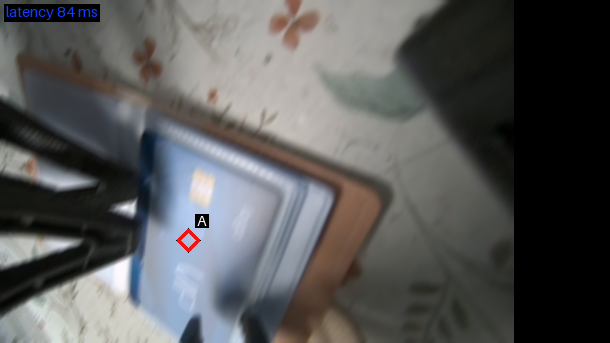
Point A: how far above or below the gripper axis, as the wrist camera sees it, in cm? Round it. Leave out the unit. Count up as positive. 3
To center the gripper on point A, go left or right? left
